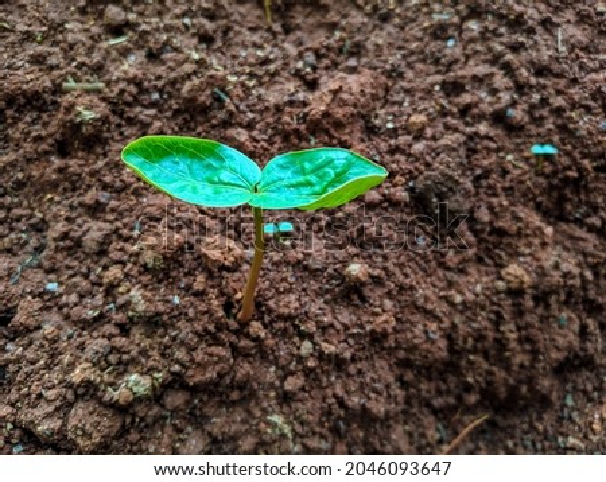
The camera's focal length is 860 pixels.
Query: Next, the distance between the green seedling at (248, 182) and the green leaf at (194, 170).
Result: 15 mm
Query: Before I do anything, I need to know how wide the brown stem at (253, 268) is.
Result: I'd say 3 mm.
Query: Ignoring perspective, which is bigger, the green leaf at (194, 170) or the green seedling at (248, 182)?
Result: the green seedling
